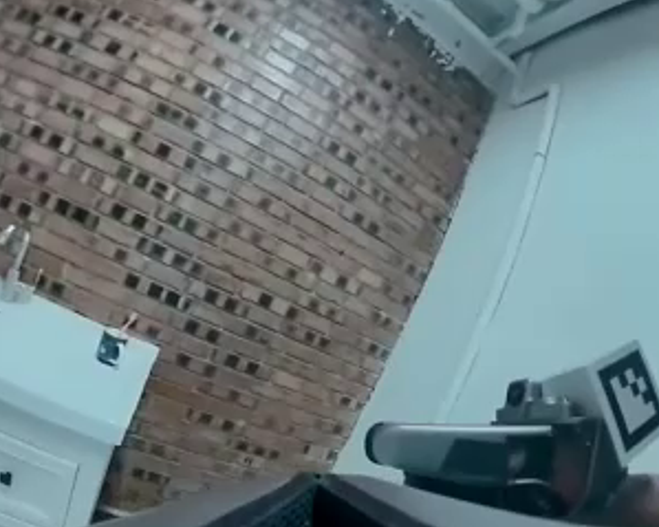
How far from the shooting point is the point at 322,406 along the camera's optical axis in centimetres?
122.5

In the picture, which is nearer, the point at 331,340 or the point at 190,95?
the point at 190,95

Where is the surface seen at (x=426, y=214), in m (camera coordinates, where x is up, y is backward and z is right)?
(0.205, -1.373, 0.402)

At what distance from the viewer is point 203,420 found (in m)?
1.055

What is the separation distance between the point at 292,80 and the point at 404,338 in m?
1.077

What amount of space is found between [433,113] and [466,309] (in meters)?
0.843

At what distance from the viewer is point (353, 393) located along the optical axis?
1.276m

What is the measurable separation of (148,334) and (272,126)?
81.8cm

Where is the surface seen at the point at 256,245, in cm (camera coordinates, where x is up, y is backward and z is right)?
(6.2, -111.5, -24.5)

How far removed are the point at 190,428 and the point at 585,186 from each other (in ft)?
5.075

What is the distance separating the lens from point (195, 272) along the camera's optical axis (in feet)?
3.408

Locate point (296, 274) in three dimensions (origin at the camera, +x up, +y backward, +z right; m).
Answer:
(-0.038, -1.169, -0.116)

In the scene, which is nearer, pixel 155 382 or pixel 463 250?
pixel 155 382

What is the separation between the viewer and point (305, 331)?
3.903 ft

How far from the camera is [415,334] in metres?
1.279

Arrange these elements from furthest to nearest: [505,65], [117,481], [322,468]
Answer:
1. [505,65]
2. [322,468]
3. [117,481]

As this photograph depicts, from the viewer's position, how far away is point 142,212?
972 mm

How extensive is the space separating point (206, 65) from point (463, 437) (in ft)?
4.147

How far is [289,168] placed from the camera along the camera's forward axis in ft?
3.773

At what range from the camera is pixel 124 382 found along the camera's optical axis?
0.738m

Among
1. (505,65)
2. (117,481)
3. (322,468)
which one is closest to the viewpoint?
(117,481)

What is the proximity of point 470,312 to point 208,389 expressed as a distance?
0.955 metres

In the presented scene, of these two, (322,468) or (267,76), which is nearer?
(267,76)
